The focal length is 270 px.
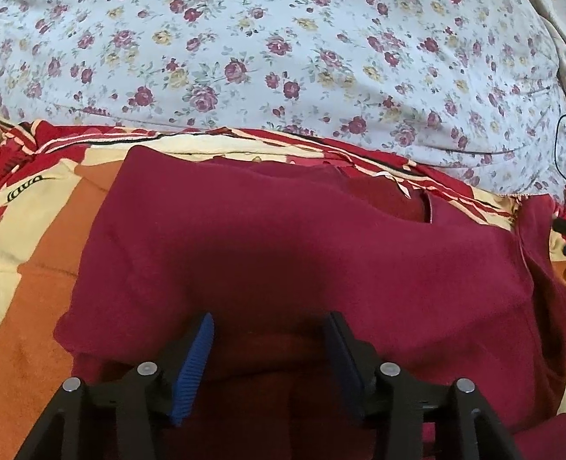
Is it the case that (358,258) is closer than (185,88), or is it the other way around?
(358,258)

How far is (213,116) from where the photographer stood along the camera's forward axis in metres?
0.288

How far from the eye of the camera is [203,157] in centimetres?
25.6

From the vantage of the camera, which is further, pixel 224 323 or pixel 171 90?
pixel 171 90

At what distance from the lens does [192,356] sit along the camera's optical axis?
3.19 inches

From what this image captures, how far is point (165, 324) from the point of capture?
10.4 centimetres

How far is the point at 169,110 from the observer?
0.897 feet

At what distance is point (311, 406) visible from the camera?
9.7cm

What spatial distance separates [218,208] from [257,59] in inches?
8.80

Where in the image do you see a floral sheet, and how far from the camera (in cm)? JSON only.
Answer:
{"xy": [271, 44], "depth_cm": 26.2}

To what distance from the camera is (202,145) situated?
0.267m

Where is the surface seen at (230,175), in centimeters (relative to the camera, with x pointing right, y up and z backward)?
(-3.4, 3.6, -17.1)

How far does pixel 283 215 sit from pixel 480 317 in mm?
151

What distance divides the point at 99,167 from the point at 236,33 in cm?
21.7

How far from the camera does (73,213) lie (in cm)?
16.4

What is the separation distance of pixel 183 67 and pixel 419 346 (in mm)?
341

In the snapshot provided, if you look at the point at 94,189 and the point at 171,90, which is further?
the point at 171,90

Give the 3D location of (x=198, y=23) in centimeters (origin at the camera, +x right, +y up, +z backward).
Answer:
(-9.8, 25.3, -24.2)
